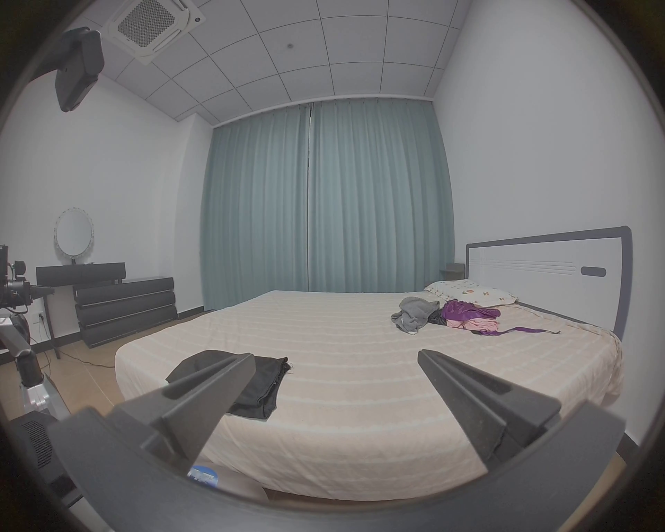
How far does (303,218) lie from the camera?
2.008 meters

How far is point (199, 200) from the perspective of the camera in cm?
216.1

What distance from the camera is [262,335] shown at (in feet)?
2.317

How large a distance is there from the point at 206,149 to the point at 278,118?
123.0 cm

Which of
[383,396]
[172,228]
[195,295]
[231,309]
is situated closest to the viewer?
[383,396]

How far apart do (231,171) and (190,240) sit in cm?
111.2

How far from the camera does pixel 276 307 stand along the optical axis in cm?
115.8

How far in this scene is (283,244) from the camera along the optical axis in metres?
2.062

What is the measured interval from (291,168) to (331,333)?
78.67 inches

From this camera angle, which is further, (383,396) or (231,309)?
(231,309)

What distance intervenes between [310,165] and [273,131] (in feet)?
2.781

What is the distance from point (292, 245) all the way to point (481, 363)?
6.391 ft

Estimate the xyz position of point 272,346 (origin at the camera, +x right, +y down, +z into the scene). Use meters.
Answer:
(-0.221, 0.297, 0.612)

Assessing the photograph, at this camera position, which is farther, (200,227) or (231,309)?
(200,227)

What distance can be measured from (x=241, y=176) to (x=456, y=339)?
273.2 centimetres

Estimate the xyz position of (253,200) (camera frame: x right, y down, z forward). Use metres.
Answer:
(-0.998, -0.829, 2.095)

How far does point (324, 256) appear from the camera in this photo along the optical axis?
78.45 inches

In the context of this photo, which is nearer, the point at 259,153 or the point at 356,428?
the point at 356,428

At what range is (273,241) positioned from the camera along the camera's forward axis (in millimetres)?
2083

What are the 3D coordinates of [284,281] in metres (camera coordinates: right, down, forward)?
(-0.559, 0.175, 2.077)

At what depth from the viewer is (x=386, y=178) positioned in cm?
186.7

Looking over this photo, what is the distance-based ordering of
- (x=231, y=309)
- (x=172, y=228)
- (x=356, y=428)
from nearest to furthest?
(x=356, y=428), (x=231, y=309), (x=172, y=228)

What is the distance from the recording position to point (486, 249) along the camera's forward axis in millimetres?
1209
